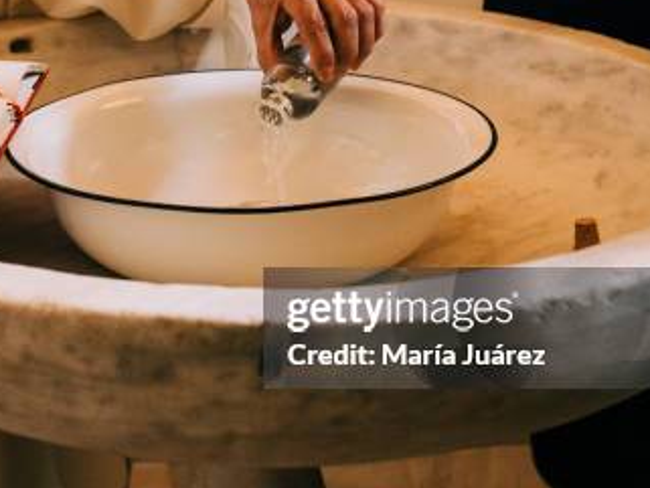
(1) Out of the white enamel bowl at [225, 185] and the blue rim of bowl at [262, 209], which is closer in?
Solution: The blue rim of bowl, it seems.
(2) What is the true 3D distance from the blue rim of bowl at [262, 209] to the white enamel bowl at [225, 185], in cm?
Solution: Close to 30.9 centimetres.
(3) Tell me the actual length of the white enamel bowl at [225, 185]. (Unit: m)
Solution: Around 0.418 metres long.
